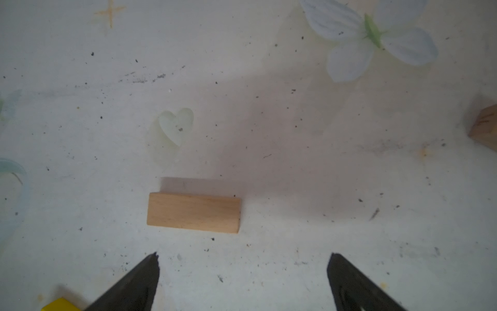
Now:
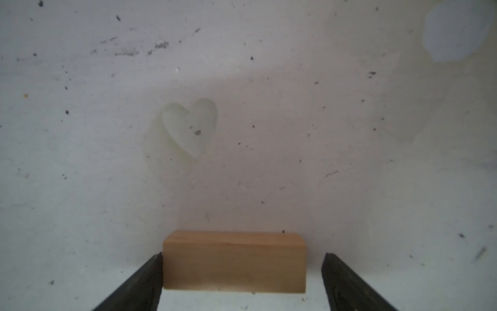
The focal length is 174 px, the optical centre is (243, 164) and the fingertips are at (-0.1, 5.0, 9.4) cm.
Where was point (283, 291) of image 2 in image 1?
[224, 231]
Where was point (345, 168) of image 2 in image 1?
[276, 152]
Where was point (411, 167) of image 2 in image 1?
[321, 151]
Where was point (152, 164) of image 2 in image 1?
[151, 150]
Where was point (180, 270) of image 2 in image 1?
[158, 212]
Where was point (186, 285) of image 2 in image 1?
[161, 223]
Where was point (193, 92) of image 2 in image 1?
[179, 104]
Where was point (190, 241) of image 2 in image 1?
[169, 195]
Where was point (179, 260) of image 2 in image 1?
[158, 205]
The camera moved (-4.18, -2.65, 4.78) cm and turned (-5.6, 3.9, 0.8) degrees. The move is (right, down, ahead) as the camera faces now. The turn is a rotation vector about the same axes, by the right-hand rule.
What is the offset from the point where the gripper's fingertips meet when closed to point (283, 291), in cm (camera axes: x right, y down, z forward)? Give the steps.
Match in image 1: (224, 231)
Lens distortion: small
With the camera's turn undone = (224, 231) rotated by (5.6, -3.9, -0.8) degrees = (214, 213)
Parallax in y = 213 − 291 = -78 px
Pixels from centre = 213 − 164 = 49 px
Depth = (focal length × move down − pixels from centre × move ahead) ÷ parallax = (174 × (-2.65) − 49 × 4.78) ÷ (-78) = (-461.1 − 234.22) ÷ (-78) = -695.32 ÷ (-78) = 8.9 cm
Right of the camera ≈ 2.0 cm
Down from the camera ≈ 6.1 cm
From the fingertips = (right, down, depth) − fingertips = (2.0, 6.1, 8.9) − (-0.1, 5.0, 9.4) = (2.1, 1.1, -0.5) cm
Between the fingers? maybe
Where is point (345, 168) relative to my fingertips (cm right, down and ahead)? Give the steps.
Match in image 1: (276, 152)
Lens distortion: small
With the camera's turn undone = (276, 152) rotated by (5.6, -3.9, -0.8) degrees = (264, 135)
Parallax in x = 264 − 345 = -81 px
Pixels from centre = 264 − 243 = 21 px
Depth = (focal length × move right − pixels from centre × move ahead) ÷ parallax = (174 × (-4.18) − 21 × 4.78) ÷ (-81) = (-727.32 − 100.38) ÷ (-81) = -827.7 ÷ (-81) = 10.2 cm
Right of the camera = (x − centre x) × depth ÷ focal length = (345 − 243) × 10.2 ÷ 174 = 6.0 cm
Down from the camera = (y − centre y) × depth ÷ focal length = (168 − 164) × 10.2 ÷ 174 = 0.2 cm
From the fingertips = (right, down, depth) − fingertips = (6.0, 0.2, 10.2) − (-0.1, 5.0, 9.4) = (6.1, -4.8, 0.8) cm
Between the fingers? no
